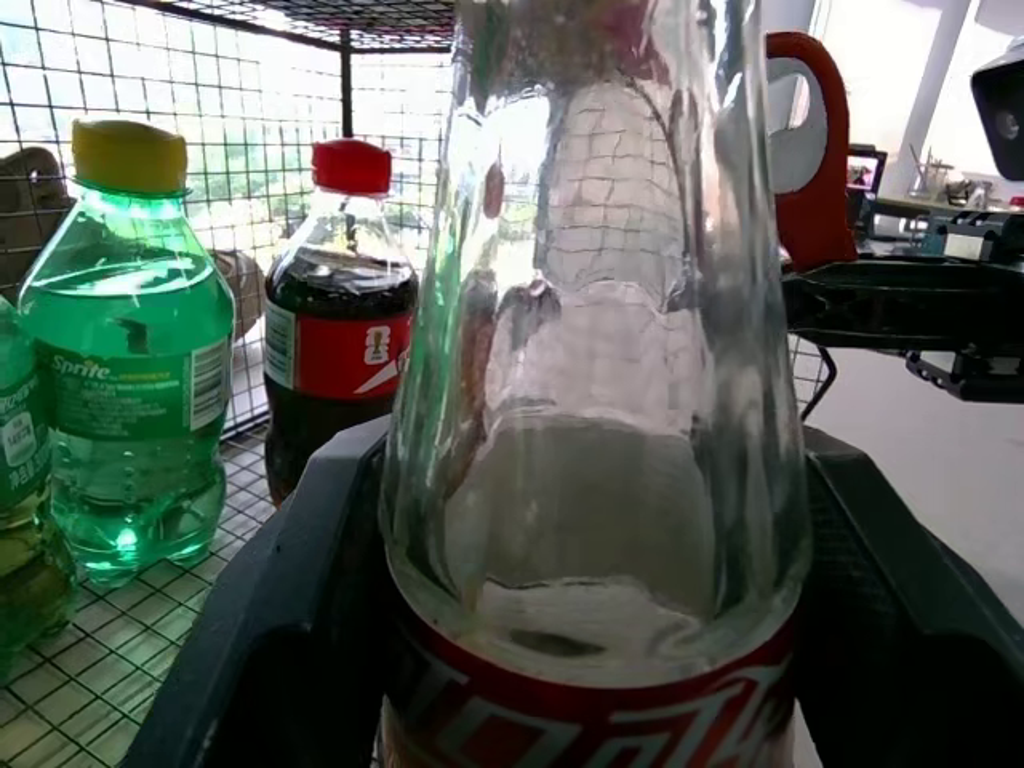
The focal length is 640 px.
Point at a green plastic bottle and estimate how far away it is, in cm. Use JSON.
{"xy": [120, 351], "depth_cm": 18.6}
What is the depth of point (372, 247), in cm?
23.9
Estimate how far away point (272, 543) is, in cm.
6.3
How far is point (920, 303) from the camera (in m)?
0.183
